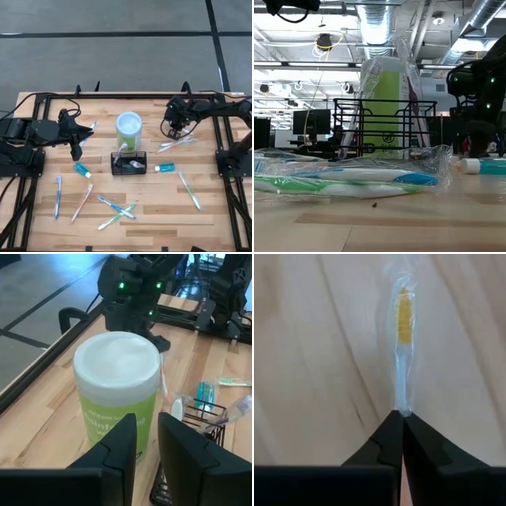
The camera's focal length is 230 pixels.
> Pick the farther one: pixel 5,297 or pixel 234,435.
pixel 5,297
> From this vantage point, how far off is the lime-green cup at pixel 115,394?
about 0.243 meters
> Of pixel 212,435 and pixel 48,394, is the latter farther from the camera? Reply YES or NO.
YES
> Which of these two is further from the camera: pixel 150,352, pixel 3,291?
pixel 3,291
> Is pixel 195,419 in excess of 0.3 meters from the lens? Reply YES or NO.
YES
